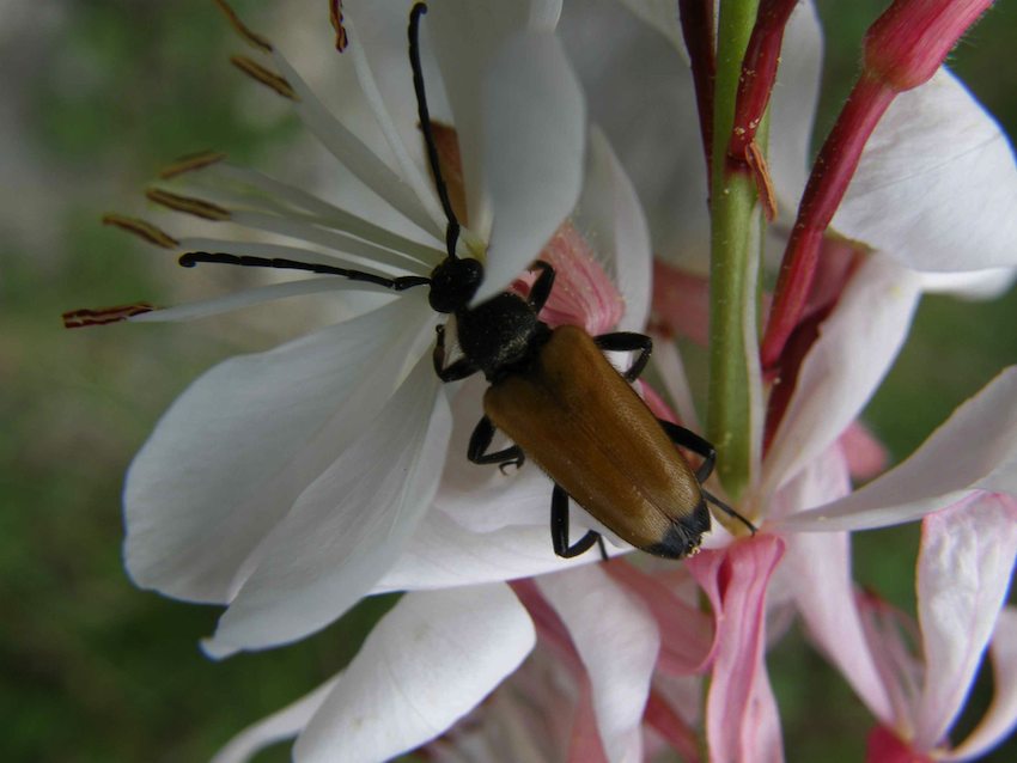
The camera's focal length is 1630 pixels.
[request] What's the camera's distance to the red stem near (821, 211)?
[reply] Approximately 5.1 cm.
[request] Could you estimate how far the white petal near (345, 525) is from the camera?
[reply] Approximately 5.2 cm.
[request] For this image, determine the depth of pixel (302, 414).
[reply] Approximately 5.5 cm.
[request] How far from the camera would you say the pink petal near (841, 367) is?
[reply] Approximately 5.6 cm.
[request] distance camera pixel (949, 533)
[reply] Approximately 5.3 cm.
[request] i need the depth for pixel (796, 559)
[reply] Approximately 5.8 cm.
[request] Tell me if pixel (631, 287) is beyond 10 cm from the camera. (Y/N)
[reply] N.
